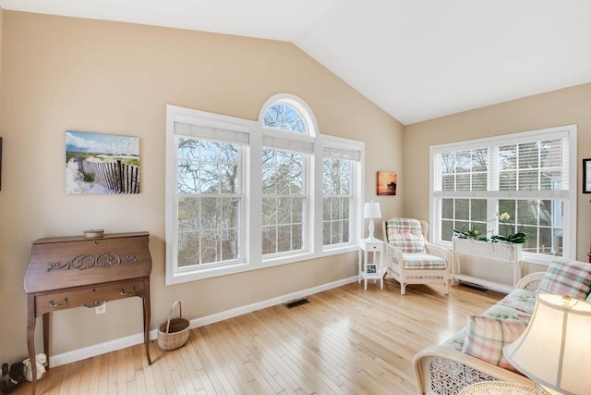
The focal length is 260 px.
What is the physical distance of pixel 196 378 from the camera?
2.01m

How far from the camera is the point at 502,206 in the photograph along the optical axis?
12.5 ft

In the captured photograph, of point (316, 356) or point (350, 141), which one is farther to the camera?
point (350, 141)

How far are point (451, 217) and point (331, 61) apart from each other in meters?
3.11

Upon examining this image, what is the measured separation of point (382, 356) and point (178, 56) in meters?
3.38

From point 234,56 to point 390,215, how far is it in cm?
349

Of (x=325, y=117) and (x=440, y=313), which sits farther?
(x=325, y=117)

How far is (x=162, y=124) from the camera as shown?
255 centimetres

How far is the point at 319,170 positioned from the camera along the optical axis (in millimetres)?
3738

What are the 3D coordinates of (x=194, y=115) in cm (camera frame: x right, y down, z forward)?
(-104, -84, 271)

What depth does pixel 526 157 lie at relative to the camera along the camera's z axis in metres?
3.57

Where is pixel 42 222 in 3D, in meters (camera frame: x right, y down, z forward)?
(-2.00, 0.20, 2.10)

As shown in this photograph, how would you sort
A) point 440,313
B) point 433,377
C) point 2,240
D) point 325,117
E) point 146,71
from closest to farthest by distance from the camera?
point 433,377
point 2,240
point 146,71
point 440,313
point 325,117

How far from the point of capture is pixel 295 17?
2818 mm

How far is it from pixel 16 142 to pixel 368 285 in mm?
4220

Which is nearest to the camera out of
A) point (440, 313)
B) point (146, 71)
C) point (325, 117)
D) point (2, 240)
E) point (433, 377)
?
point (433, 377)

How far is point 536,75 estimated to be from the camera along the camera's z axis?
3088 mm

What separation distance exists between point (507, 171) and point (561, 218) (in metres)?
0.84

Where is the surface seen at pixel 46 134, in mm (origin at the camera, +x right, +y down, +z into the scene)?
(-1982, -500, 2105)

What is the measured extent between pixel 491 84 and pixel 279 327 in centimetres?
392

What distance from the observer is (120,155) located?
2.35m

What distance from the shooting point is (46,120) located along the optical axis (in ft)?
6.89

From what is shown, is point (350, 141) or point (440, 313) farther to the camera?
point (350, 141)
